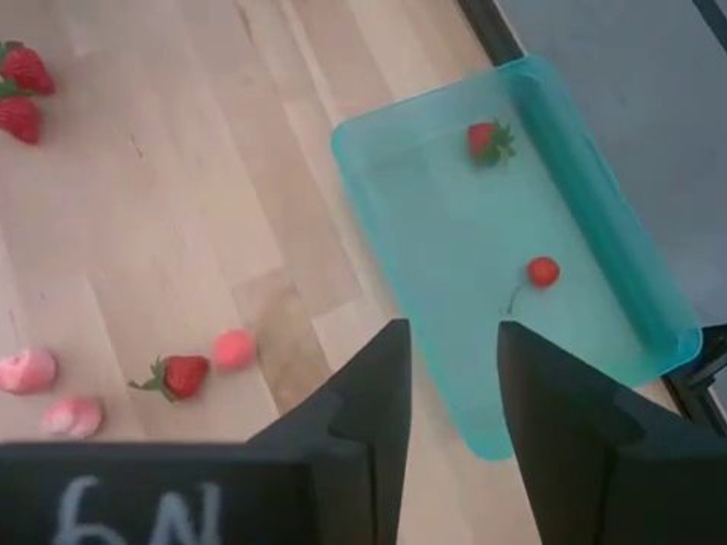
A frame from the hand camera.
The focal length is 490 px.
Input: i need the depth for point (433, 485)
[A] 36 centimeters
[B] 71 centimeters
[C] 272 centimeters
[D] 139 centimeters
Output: [A] 36 centimeters
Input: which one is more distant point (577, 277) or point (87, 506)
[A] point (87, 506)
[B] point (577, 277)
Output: [B] point (577, 277)
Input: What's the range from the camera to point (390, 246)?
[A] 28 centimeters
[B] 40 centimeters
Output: [B] 40 centimeters
